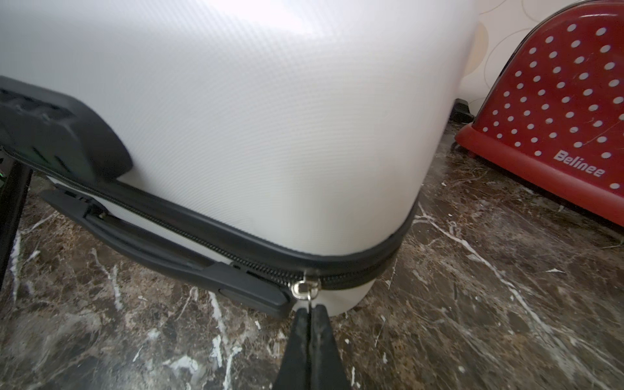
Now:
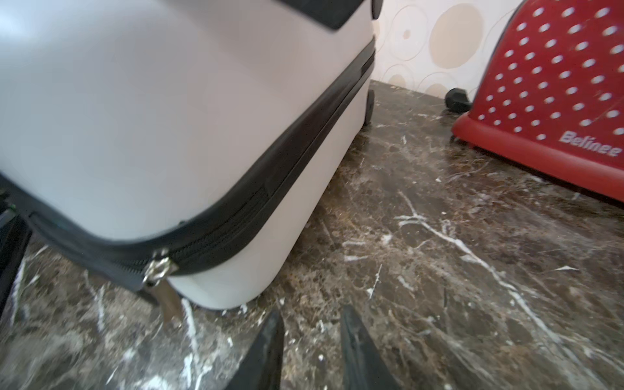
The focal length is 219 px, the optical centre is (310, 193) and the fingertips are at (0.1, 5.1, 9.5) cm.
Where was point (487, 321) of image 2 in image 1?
[492, 313]
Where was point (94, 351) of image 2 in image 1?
[114, 330]
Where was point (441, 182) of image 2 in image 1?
[446, 186]
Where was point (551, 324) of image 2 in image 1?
[543, 317]
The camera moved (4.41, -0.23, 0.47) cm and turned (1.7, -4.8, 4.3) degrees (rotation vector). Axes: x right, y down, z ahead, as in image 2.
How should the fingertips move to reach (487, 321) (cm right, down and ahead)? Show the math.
In image 1: (492, 313)
Lens distortion: small
With the camera's turn undone = (492, 313) rotated by (-1.7, 4.8, -4.3) degrees = (539, 316)
Shift in x = 539 - 487 = 52 px
Pixels from centre = 539 - 310 = 229 px
Depth = (focal length * move right - pixels from centre * move ahead) / shift = (219 * 4.41 - 229 * 0.47) / 52 = (965.79 - 107.63) / 52 = 858.16 / 52 = 16.5 cm
Right of the camera ≈ 13.4 cm
Down from the camera ≈ 9.0 cm
From the fingertips = (right, down, depth) - fingertips = (13.4, 9.0, 16.5) - (0.1, 5.1, 9.5) = (13.3, 3.9, 7.0) cm
Between the fingers? no
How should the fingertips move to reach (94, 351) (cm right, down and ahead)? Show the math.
In image 1: (114, 330)
Lens distortion: small
With the camera's turn undone = (114, 330) rotated by (-1.7, 4.8, -4.3) degrees = (152, 343)
Shift in x = 152 - 94 = 58 px
Pixels from centre = 152 - 310 = -158 px
Depth = (focal length * move right - pixels from centre * move ahead) / shift = (219 * 4.41 - (-158) * 0.47) / 58 = (965.79 - (-74.26)) / 58 = 1040.05 / 58 = 17.9 cm
Right of the camera ≈ -17.8 cm
Down from the camera ≈ 12.1 cm
From the fingertips = (right, down, depth) - fingertips = (-17.8, 12.1, 17.9) - (0.1, 5.1, 9.5) = (-17.9, 7.0, 8.4) cm
Between the fingers? no
